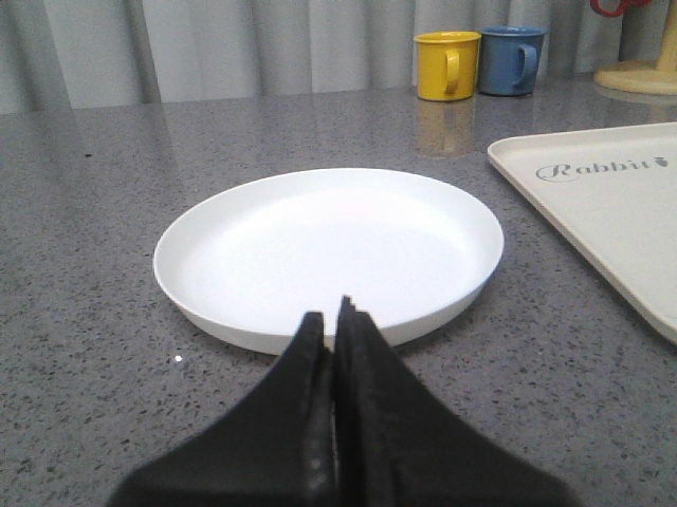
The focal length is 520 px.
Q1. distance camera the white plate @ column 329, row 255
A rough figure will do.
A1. 30 centimeters

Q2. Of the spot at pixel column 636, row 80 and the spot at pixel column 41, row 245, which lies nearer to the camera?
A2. the spot at pixel column 41, row 245

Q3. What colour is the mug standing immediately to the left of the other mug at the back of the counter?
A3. The mug on the left is yellow.

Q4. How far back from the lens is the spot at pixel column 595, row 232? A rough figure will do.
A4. 30 centimeters

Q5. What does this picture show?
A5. A shallow white dish sits on a dark speckled countertop in front of dark gripper fingers, with a pale board marked with lettering to the right and two mugs near a panelled wall behind.

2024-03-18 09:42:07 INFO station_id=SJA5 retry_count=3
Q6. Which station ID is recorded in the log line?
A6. The station ID is SJA5.

